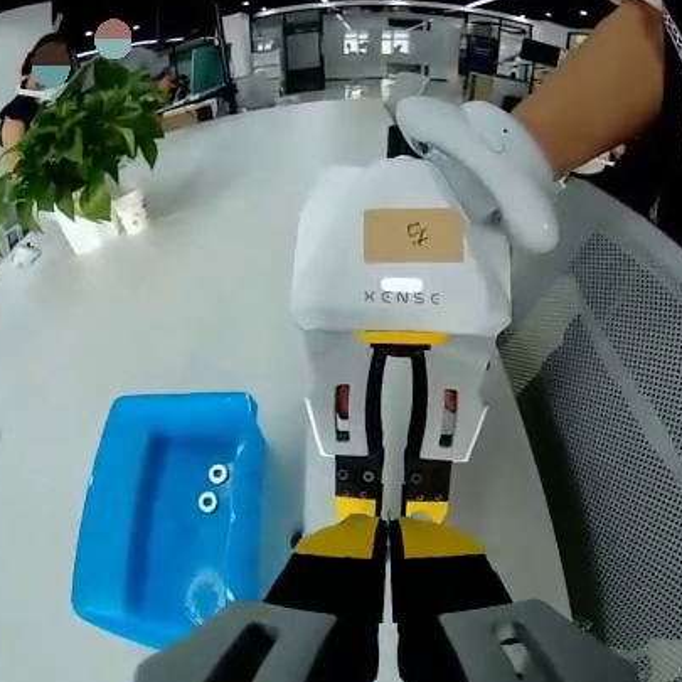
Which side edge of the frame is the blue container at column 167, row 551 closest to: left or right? left
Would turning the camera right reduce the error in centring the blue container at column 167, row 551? no
